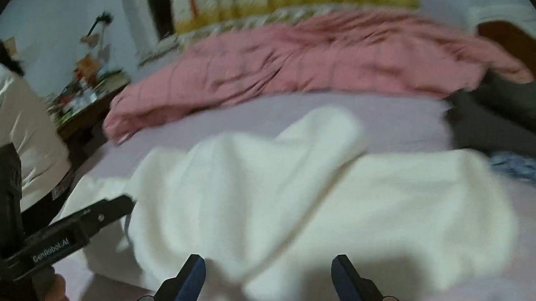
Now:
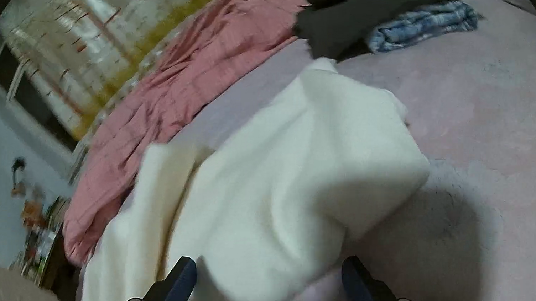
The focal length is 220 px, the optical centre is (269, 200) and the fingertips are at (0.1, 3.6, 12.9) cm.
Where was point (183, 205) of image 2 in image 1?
[338, 185]
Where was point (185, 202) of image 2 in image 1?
[339, 182]
